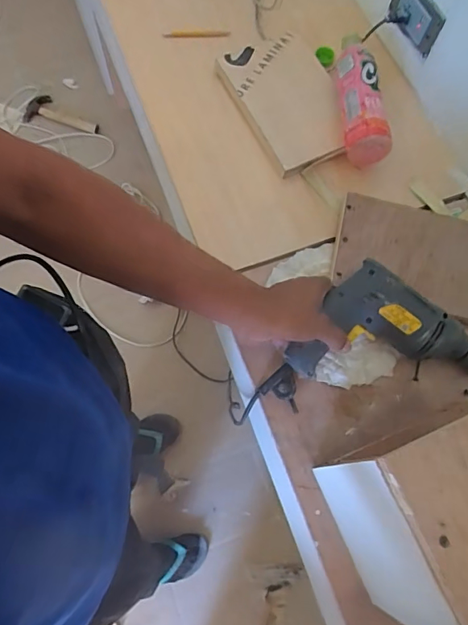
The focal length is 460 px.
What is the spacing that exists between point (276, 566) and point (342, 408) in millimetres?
994

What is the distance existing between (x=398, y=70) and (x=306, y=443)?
0.622 metres

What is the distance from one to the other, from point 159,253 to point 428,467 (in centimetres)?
28.0

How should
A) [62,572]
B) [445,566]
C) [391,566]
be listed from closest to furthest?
[62,572] → [445,566] → [391,566]

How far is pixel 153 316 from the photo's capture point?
5.148 feet

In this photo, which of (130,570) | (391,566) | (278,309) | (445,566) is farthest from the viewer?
(130,570)

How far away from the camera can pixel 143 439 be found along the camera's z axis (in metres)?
1.422

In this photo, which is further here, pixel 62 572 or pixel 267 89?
pixel 267 89

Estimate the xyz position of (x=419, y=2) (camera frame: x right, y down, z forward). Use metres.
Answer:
(0.275, -0.458, 0.659)

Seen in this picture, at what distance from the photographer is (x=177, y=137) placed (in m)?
0.762

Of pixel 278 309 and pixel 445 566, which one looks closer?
pixel 445 566

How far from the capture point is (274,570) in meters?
1.357

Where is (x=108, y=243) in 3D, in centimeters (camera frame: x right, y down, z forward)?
(-11.1, -6.1, 40.4)

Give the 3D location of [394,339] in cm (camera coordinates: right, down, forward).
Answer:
(19.3, 3.2, 55.1)

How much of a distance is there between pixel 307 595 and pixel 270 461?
2.552ft

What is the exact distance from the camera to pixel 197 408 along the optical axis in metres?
1.519

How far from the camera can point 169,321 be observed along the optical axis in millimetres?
1563

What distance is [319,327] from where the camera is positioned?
51.2 cm

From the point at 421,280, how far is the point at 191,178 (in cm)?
38.4

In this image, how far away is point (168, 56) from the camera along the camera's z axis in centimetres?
78.2

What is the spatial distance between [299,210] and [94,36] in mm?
1670

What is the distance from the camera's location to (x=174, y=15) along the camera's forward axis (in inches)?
41.25

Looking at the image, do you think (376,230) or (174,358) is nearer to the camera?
(376,230)
